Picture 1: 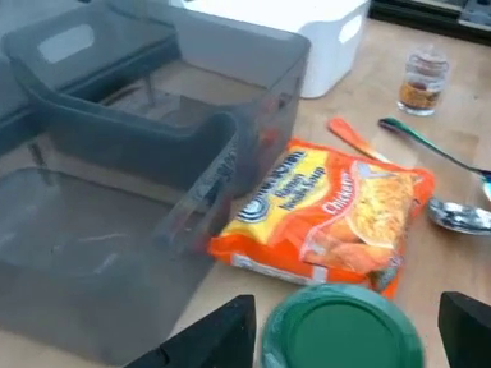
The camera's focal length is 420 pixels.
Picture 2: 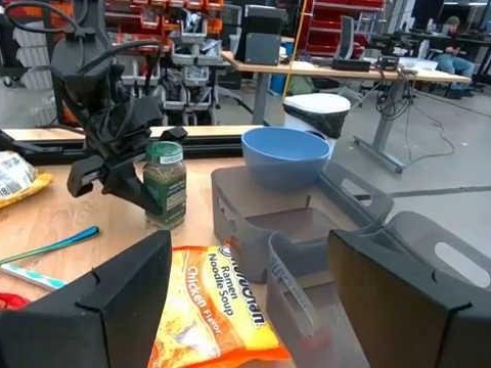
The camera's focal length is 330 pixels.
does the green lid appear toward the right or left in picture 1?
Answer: right
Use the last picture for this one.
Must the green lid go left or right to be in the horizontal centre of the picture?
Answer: right
